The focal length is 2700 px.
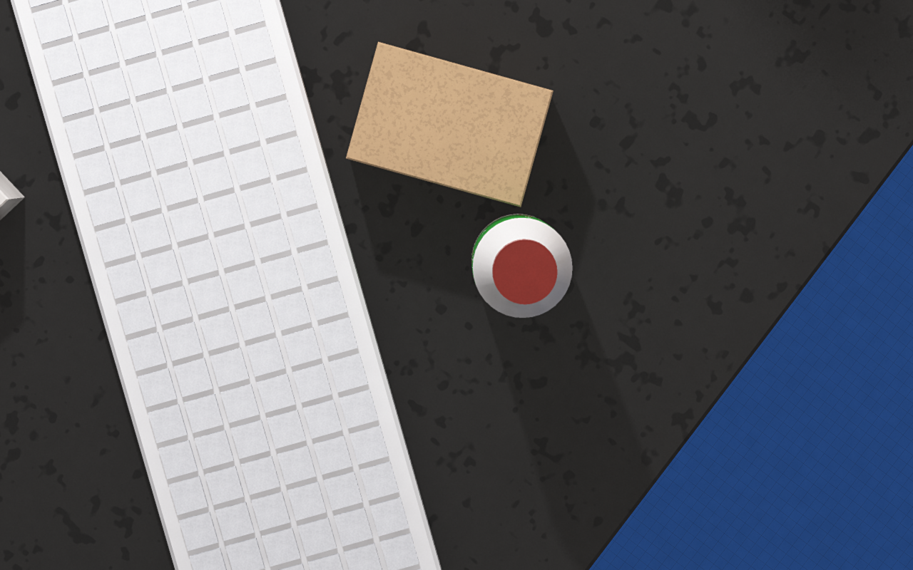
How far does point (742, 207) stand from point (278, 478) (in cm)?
27.3

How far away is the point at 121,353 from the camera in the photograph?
136.2 centimetres

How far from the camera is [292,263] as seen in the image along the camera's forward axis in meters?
1.357

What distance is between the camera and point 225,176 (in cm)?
135.4

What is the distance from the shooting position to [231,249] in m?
1.356

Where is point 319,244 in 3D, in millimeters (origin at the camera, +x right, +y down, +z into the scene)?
(-69, -21, 1359)

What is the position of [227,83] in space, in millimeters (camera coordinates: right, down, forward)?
(-115, -101, 1352)

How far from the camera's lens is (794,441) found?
90.40 inches

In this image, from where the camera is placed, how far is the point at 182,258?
1357mm

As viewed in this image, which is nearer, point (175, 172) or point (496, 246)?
point (496, 246)

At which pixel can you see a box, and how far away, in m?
(449, 124), 1.322 m

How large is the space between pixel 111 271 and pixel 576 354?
24.0cm

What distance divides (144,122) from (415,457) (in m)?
0.219

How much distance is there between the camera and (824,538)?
230.1 centimetres

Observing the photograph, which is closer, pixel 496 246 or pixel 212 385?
pixel 496 246

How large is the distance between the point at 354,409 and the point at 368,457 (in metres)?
0.026

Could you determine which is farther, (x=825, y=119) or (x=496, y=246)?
(x=825, y=119)

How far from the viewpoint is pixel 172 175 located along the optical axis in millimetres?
1354
